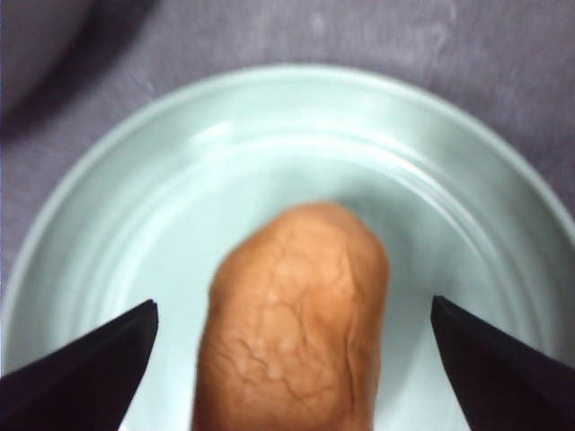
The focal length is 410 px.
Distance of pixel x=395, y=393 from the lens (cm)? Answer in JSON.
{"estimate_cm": 14.2}
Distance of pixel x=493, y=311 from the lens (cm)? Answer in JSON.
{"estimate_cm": 14.0}
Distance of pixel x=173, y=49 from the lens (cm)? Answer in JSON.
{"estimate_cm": 18.1}
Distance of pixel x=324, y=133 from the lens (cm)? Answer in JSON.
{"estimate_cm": 15.4}
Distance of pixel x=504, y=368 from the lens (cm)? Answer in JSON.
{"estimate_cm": 8.8}
